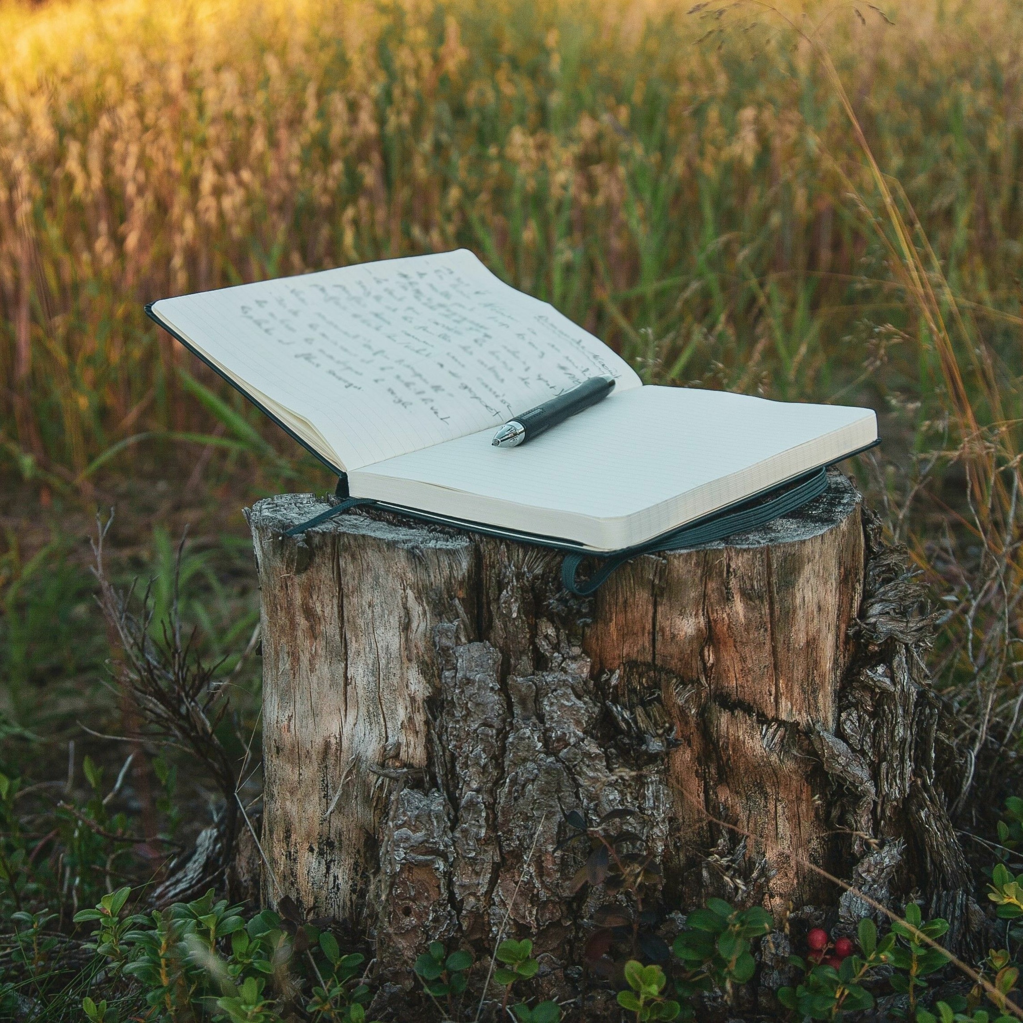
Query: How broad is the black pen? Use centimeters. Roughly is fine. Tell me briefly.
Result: The estimated width of the black pen is 1 centimetre.
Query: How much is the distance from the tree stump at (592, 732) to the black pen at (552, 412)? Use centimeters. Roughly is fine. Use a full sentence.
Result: The distance separating the tree stump at (592, 732) and the black pen at (552, 412) is roughly 15 centimetres.
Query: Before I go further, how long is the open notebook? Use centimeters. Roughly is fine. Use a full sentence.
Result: Based on the photo, the length of the open notebook is estimated at 32 centimetres.
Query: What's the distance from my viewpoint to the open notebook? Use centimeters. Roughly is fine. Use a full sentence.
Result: The distance between the lens and the open notebook is 78 centimetres.
